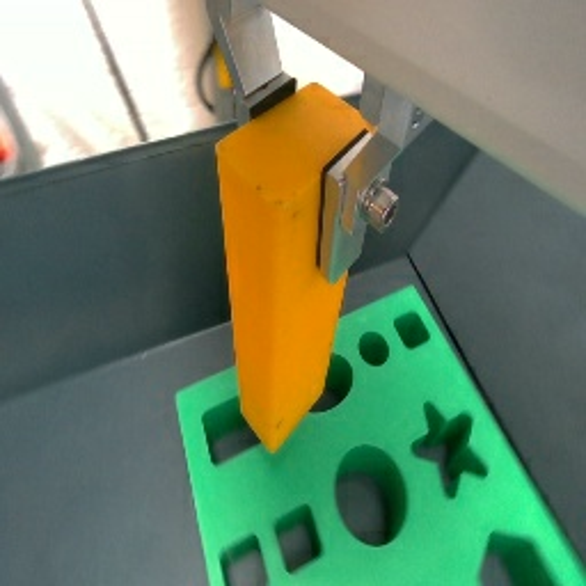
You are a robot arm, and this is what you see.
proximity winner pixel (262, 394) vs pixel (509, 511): pixel (262, 394)
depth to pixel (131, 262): 0.316 m
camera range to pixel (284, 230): 0.119 m
